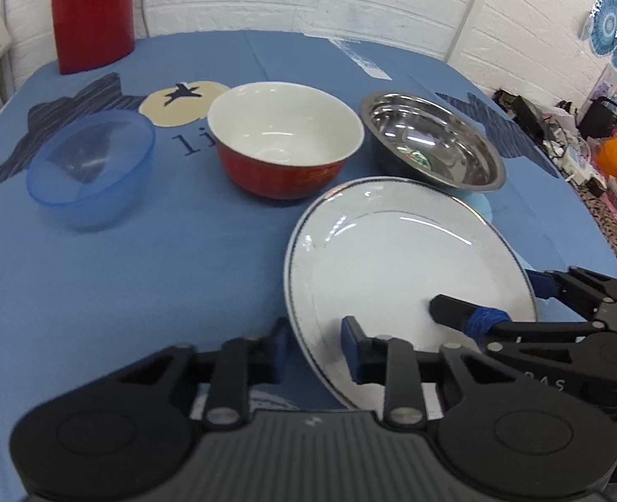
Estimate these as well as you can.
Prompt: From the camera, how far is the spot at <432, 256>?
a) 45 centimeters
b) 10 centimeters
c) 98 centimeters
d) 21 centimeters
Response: d

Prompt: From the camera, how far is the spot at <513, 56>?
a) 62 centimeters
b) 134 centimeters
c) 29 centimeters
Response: a

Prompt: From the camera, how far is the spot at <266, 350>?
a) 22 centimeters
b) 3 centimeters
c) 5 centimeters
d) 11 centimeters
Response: d

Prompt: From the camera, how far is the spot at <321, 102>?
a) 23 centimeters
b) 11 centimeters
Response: a

